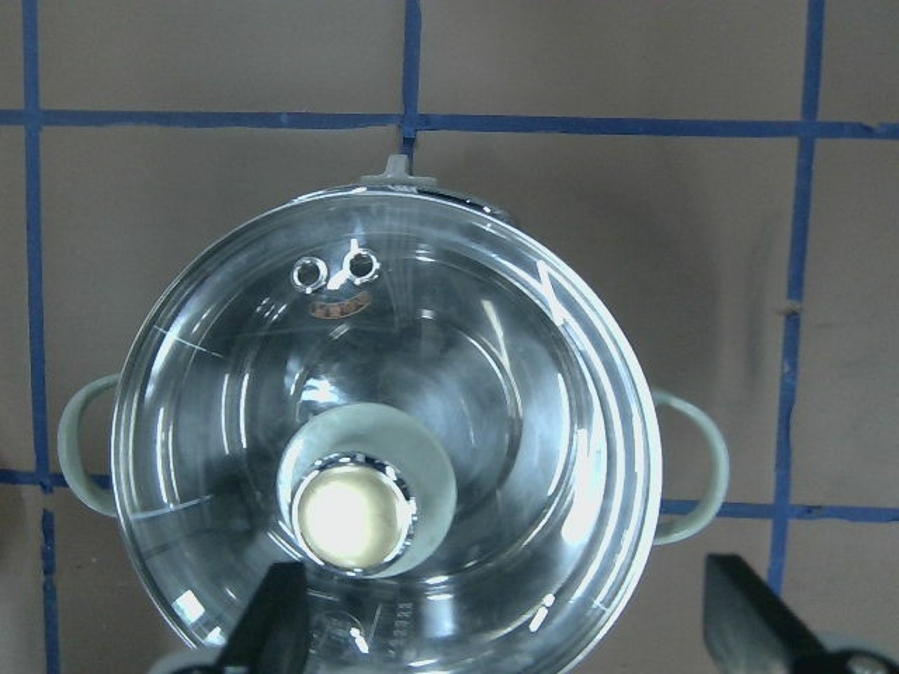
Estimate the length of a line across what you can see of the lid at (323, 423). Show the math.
Physical size ≈ 23.8 cm
Endpoints: (116, 422), (655, 426)
Size in pixels = √((655 - 116)² + (426 - 422)²) = 539 px
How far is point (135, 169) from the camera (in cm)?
41.1
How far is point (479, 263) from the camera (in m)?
0.30
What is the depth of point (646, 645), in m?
0.42
